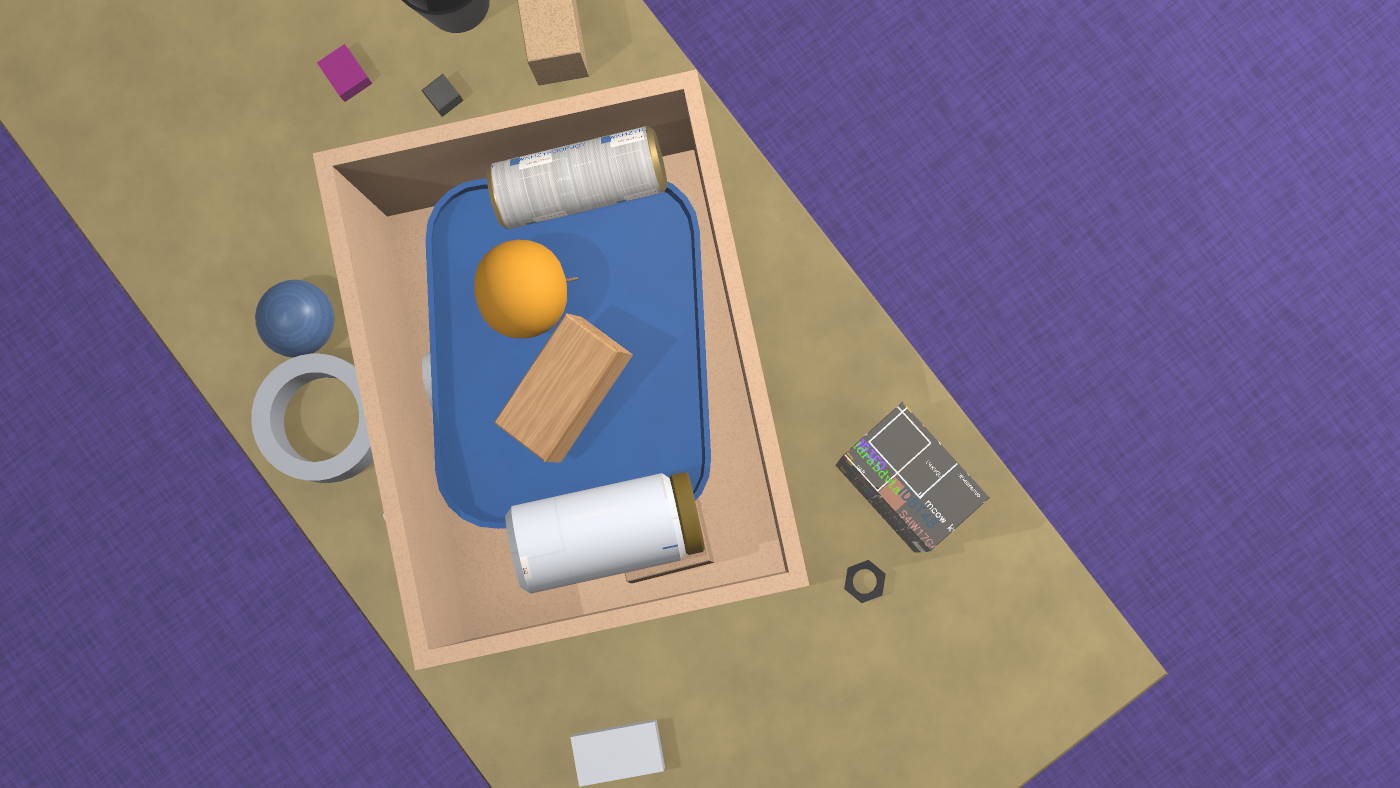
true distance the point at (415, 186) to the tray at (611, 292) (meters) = 0.19
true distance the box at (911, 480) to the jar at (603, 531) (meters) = 0.24
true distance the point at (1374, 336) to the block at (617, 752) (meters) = 1.22
